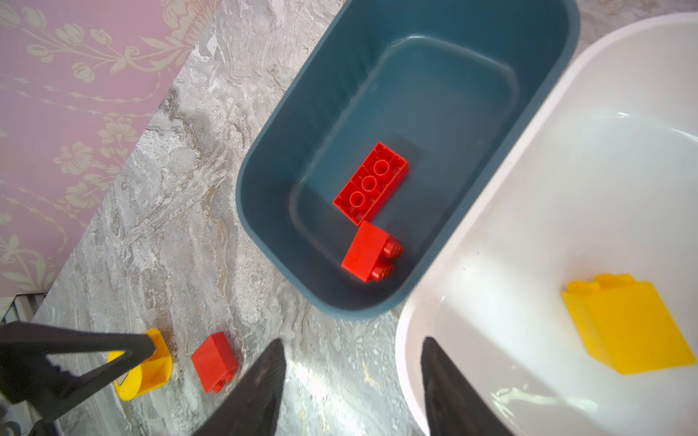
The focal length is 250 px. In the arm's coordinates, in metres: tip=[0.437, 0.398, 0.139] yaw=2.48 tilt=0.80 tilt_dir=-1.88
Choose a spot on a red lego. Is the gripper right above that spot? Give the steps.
Red lego: pixel (381, 173)
Where the gripper would land: (396, 316)
Offset right in the image ≈ -0.003 m
Offset up in the image ≈ 0.110 m
Image right, in the arm's axes = (cos(yaw), sin(yaw)) = (cos(2.48), sin(2.48)) = (-0.789, 0.614)
Image up, in the arm's axes = (-sin(yaw), cos(yaw)) = (-0.614, -0.789)
Move = offset right * image right + offset up * image up = -0.003 * (-0.789, 0.614) + 0.110 * (-0.614, -0.789) = (-0.065, -0.089) m
Target = tip + move = (0.437, 0.398) + (-0.065, -0.089) = (0.372, 0.309) m
Distance to move = sqrt((-0.065)^2 + (-0.089)^2) = 0.110 m
Lined up (within 0.02 m)? 0.110 >= 0.02, so no
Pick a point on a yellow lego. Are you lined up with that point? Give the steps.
Yellow lego: pixel (621, 317)
Where the gripper would land: (396, 316)
Offset right in the image ≈ 0.127 m
Offset up in the image ≈ 0.008 m
Image right, in the arm's axes = (cos(yaw), sin(yaw)) = (cos(2.48), sin(2.48)) = (-0.789, 0.614)
Image up, in the arm's axes = (-sin(yaw), cos(yaw)) = (-0.614, -0.789)
Move = offset right * image right + offset up * image up = 0.127 * (-0.789, 0.614) + 0.008 * (-0.614, -0.789) = (-0.105, 0.072) m
Target = tip + move = (0.437, 0.398) + (-0.105, 0.072) = (0.332, 0.470) m
Distance to move = sqrt((-0.105)^2 + 0.072^2) = 0.127 m
Lined up (within 0.02 m)? 0.127 >= 0.02, so no
